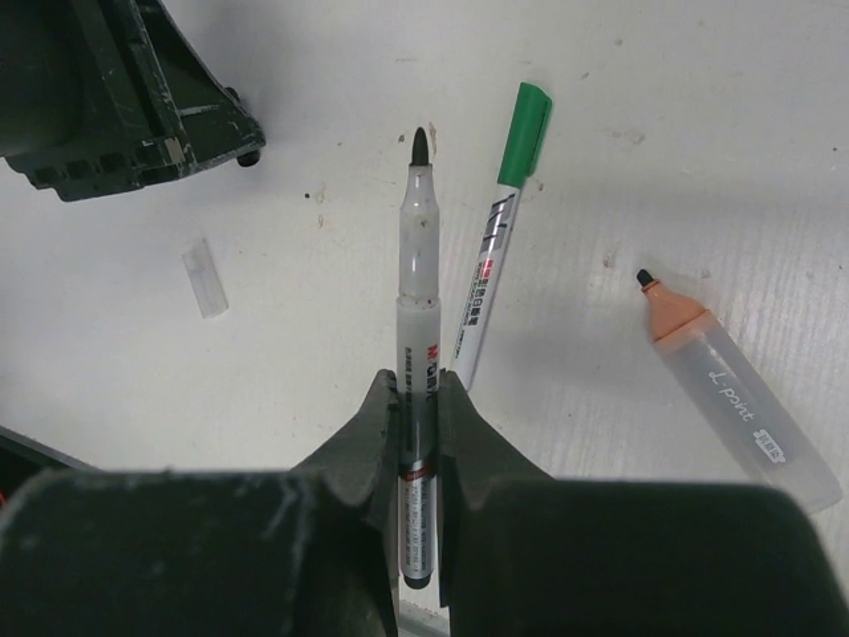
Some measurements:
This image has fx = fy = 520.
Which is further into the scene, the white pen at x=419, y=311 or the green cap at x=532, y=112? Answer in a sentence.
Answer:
Of the white pen at x=419, y=311 and the green cap at x=532, y=112, the more distant from the viewpoint is the green cap.
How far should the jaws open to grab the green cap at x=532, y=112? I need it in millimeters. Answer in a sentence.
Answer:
Side to side, the width of the green cap at x=532, y=112 is about 14 mm.
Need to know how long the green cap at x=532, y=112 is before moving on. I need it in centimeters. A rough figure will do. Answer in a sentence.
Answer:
The maximum extent of the green cap at x=532, y=112 is roughly 4 cm.
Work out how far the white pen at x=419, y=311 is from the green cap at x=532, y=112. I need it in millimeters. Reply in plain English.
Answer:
Straight-line distance, the white pen at x=419, y=311 to the green cap at x=532, y=112: 134 mm.
